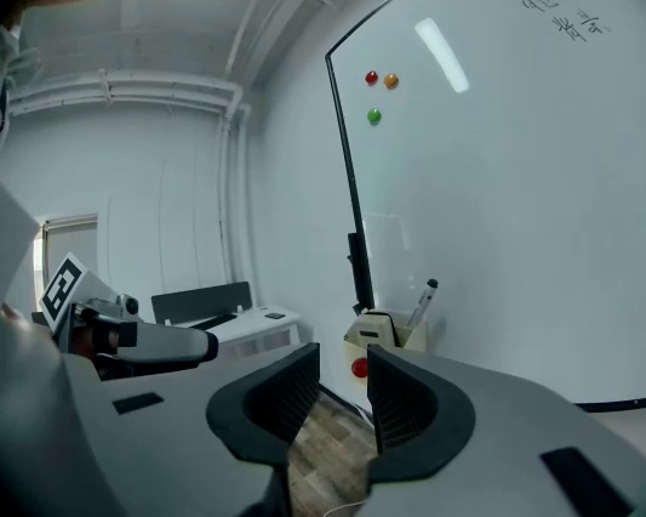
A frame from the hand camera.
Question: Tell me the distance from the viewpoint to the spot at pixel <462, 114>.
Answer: 18.3 centimeters

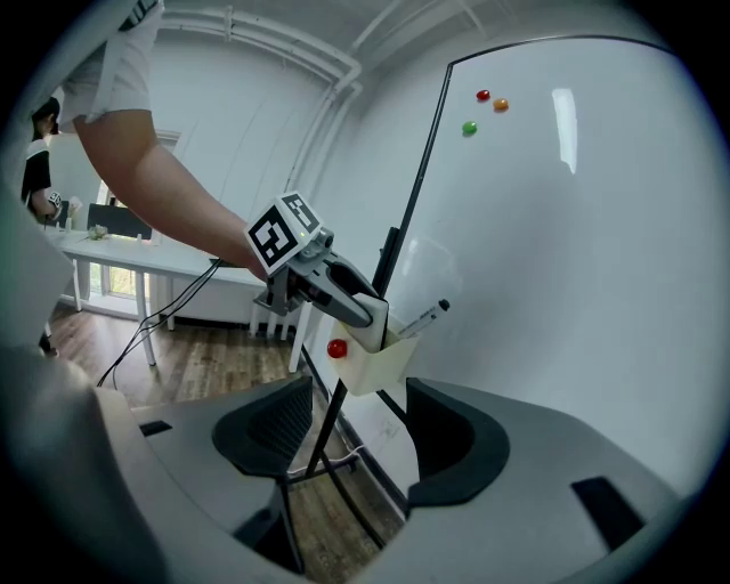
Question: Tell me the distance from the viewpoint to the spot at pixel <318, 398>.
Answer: 118.9 centimeters

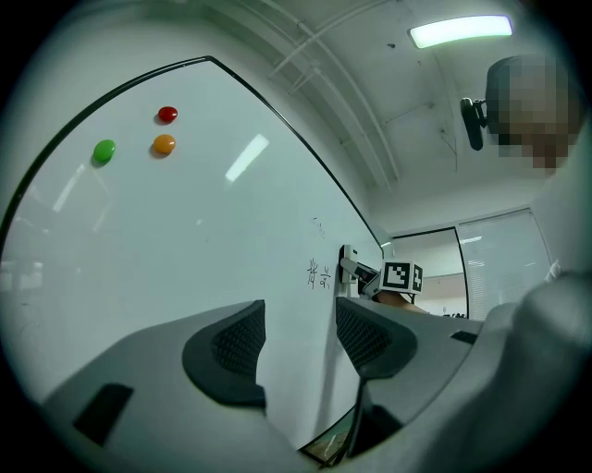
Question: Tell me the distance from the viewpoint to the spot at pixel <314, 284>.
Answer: 29.1 centimeters

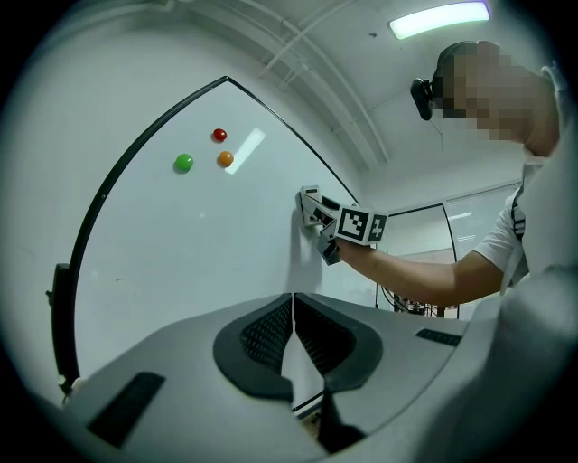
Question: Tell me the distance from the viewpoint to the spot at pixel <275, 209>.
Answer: 31.7 centimeters

